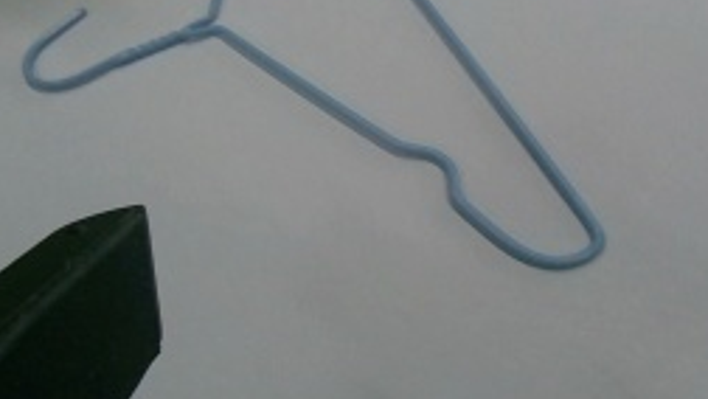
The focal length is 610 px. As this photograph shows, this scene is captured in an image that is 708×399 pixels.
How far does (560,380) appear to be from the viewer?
0.196 meters

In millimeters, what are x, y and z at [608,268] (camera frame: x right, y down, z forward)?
(92, 25, 214)

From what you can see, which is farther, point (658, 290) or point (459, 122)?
point (459, 122)

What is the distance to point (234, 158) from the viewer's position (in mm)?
271

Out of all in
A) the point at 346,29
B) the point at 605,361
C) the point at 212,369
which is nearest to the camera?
the point at 605,361

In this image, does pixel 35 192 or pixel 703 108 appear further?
pixel 35 192

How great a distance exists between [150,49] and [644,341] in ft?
0.863

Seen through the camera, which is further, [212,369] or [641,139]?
[641,139]

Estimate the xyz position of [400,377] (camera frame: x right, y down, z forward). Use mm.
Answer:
(16, 60, 206)

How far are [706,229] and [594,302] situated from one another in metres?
0.052

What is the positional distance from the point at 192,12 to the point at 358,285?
189mm

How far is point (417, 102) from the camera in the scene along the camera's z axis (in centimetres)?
27.2

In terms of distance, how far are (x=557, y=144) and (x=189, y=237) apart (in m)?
0.155

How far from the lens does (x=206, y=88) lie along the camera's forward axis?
29.7 cm

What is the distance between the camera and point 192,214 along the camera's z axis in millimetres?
258

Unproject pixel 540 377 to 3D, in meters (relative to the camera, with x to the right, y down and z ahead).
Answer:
(0.062, 0.059, 0.198)

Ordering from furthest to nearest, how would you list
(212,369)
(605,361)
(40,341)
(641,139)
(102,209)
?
(102,209) → (641,139) → (212,369) → (605,361) → (40,341)

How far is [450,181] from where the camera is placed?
0.804ft

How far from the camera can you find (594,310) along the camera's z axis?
0.207 m

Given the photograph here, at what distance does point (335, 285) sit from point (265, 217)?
0.144 ft

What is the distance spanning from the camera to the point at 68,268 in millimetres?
74

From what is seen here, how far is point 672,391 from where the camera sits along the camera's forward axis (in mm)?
188

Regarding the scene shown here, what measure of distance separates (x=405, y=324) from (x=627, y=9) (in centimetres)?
18.7
